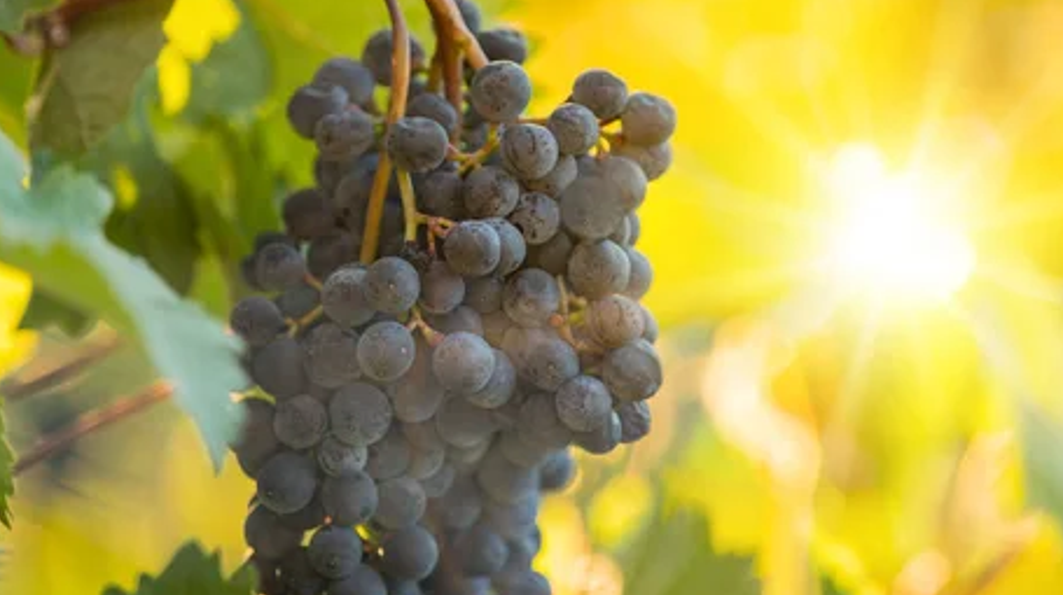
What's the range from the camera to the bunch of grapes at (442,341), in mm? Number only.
481
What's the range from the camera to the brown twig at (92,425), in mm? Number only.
640
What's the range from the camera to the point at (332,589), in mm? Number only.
500
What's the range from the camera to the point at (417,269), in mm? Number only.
486
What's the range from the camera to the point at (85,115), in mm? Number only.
543
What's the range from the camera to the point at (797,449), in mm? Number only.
870
